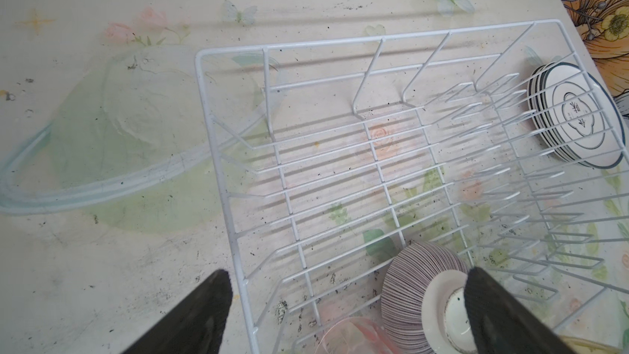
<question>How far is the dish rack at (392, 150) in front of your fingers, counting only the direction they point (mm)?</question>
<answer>Roughly 238 millimeters.</answer>
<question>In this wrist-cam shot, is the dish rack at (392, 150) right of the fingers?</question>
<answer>yes</answer>
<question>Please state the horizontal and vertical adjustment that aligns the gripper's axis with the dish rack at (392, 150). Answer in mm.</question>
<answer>62 millimeters right / 76 millimeters down.</answer>
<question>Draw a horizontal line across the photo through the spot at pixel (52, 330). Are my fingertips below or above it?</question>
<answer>Above.</answer>
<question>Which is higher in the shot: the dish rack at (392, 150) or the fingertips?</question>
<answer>The dish rack at (392, 150).</answer>
